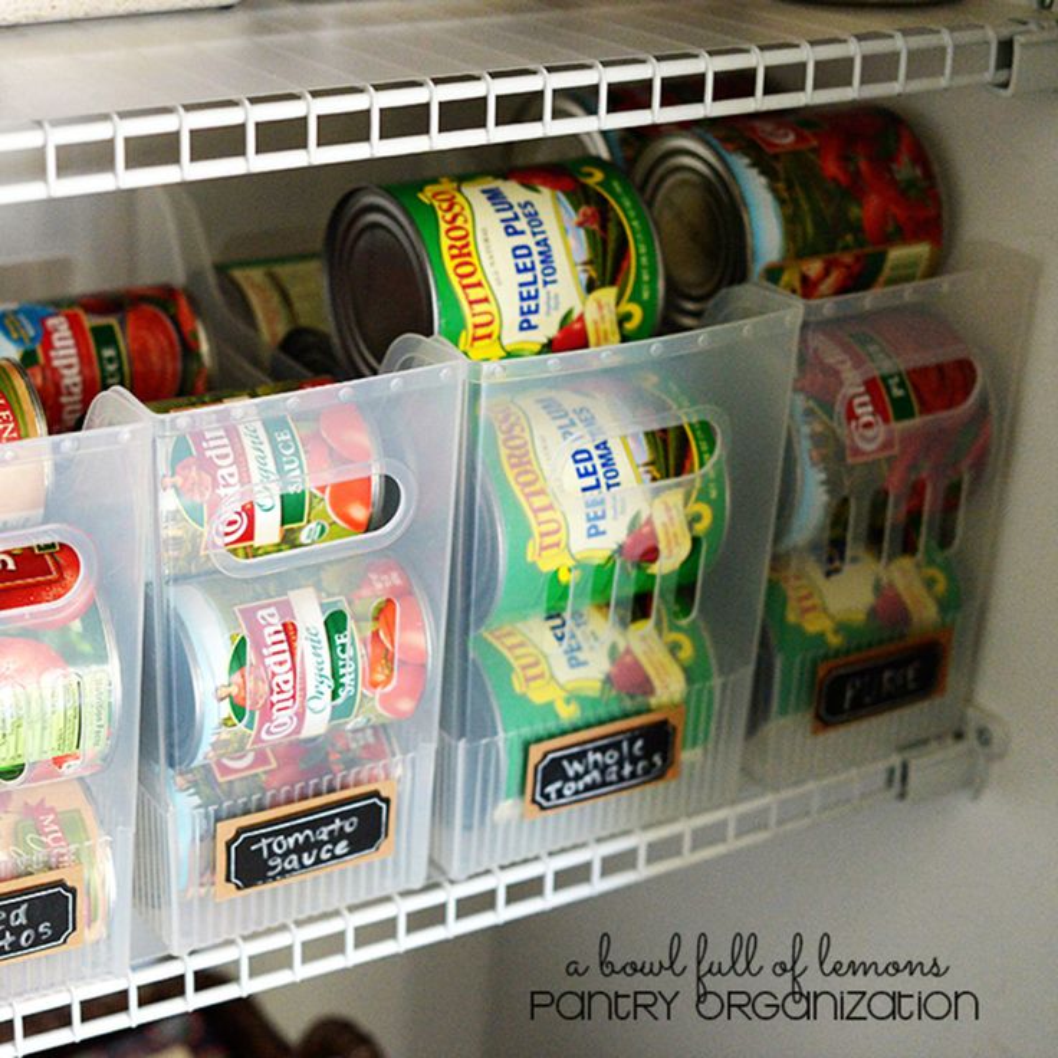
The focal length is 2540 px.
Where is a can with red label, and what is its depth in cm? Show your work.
Position in the image: (791, 204)
Edge pixels: (650, 210), (940, 196)
Span in the image = √((940 − 650)² + (210 − 196)²) = 290 px
Physical span ≈ 14.3 cm
Distance = focal length × physical span / span in the image = 2540 × 14.3 / 290 = 125.2 cm
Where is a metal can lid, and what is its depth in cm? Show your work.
Position in the image: (693, 222)
Edge pixels: (677, 132), (697, 324)
Span in the image = √((697 − 677)² + (324 − 132)²) = 193 px
Physical span ≈ 9.6 cm
Distance = focal length × physical span / span in the image = 2540 × 9.6 / 193 = 126.3 cm
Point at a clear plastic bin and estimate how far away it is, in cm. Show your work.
Position in the image: (607, 581)
Edge pixels: (529, 853), (728, 292)
Span in the image = √((728 − 529)² + (853 − 292)²) = 595 px
Physical span ≈ 27.6 cm
Distance = focal length × physical span / span in the image = 2540 × 27.6 / 595 = 117.8 cm
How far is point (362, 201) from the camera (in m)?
1.178
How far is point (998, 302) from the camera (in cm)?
124.6
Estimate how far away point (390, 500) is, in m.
1.130
